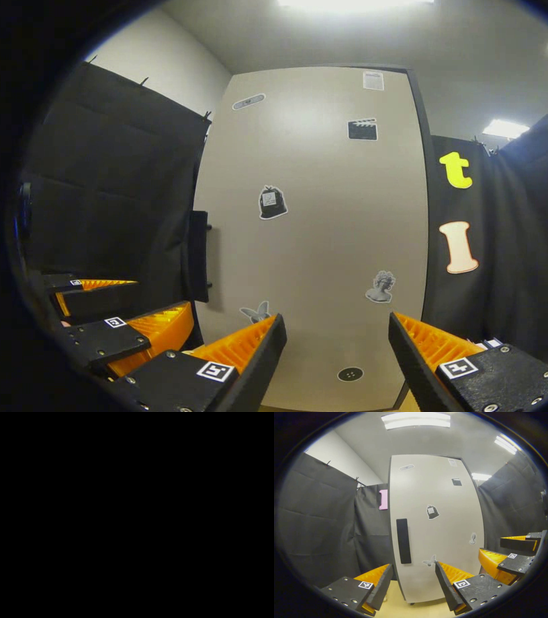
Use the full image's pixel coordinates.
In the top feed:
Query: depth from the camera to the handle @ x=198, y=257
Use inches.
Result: 11 inches
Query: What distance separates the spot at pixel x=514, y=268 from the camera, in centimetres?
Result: 44 centimetres
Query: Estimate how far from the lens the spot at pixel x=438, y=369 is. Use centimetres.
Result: 4 centimetres
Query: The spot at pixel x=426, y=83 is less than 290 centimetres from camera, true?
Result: Yep
